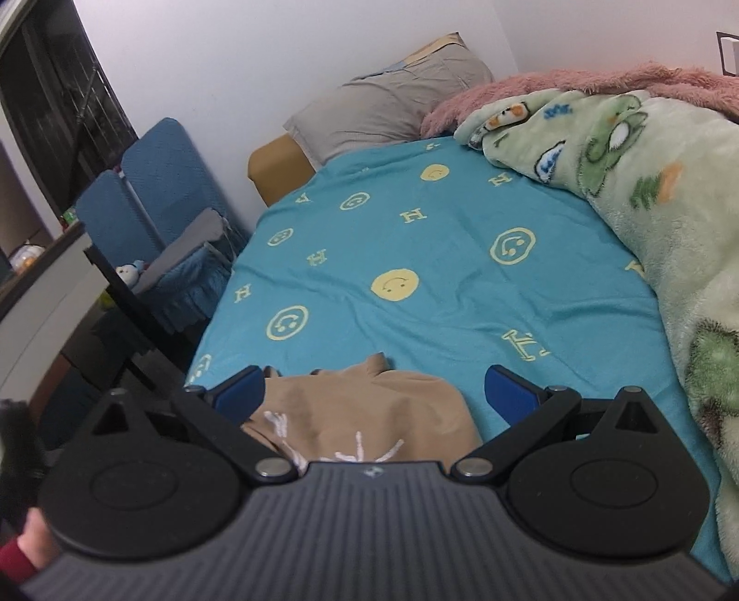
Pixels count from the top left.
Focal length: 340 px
The pillow at (x=393, y=107) is at a depth of 96 centimeters.
The spot at pixel (x=223, y=75) is at a depth of 104 centimeters.
The spot at pixel (x=241, y=185) is at a depth of 130 centimeters.
The spot at pixel (x=521, y=76) is at a depth of 65 centimeters.
The spot at pixel (x=284, y=311) is at a depth of 54 centimeters.
